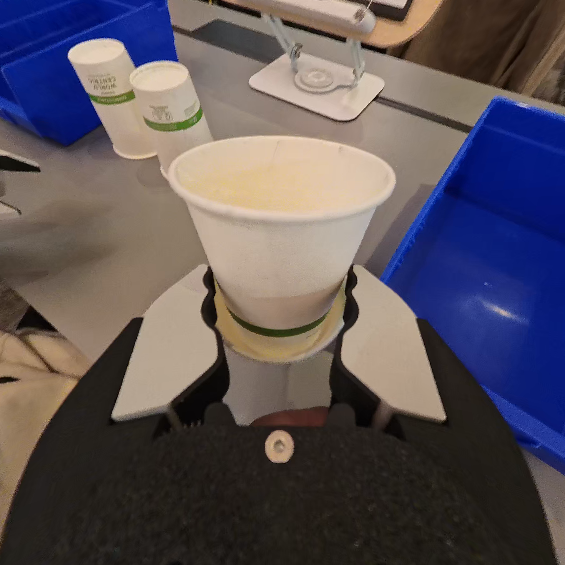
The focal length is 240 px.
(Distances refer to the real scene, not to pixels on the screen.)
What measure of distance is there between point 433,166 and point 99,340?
0.48 meters

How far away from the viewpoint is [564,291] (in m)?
0.26

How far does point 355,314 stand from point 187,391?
6.4 cm

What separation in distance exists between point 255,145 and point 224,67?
524 mm

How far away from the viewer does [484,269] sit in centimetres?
27.5

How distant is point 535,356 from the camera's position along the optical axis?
0.757 feet

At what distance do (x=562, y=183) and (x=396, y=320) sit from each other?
0.35m

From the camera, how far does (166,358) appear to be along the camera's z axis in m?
0.07

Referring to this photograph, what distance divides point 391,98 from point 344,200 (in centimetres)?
47.4

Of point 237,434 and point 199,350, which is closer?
point 237,434

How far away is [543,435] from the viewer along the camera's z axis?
0.16 meters

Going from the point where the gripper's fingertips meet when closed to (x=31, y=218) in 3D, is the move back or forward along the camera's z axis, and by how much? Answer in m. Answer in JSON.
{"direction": "forward", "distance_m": 0.161}

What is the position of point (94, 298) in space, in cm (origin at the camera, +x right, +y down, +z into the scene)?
(-20.4, 1.8, 25.6)

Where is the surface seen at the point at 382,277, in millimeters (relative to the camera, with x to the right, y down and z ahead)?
(66, -3, 158)

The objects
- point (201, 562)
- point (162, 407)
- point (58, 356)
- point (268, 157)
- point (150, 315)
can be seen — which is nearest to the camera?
point (201, 562)

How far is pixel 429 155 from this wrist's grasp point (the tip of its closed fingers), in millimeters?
372

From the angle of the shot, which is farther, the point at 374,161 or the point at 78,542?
the point at 374,161

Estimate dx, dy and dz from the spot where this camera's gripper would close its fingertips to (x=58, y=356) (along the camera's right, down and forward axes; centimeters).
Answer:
(-29.7, 10.7, 17.1)

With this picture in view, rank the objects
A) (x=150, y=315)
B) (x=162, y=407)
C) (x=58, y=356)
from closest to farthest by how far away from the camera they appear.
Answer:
(x=162, y=407) < (x=150, y=315) < (x=58, y=356)

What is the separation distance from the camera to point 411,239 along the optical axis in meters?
0.17

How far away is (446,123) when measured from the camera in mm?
405

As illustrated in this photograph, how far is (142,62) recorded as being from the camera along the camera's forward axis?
39.7cm

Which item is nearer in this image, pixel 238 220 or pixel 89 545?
pixel 89 545

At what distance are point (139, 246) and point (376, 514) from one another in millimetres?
322

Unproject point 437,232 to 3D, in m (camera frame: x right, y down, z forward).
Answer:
(0.196, -0.064, 0.299)

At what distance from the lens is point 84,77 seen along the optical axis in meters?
0.28

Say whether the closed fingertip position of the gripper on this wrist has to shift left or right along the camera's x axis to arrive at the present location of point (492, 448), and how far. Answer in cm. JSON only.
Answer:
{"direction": "right", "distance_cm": 4.7}
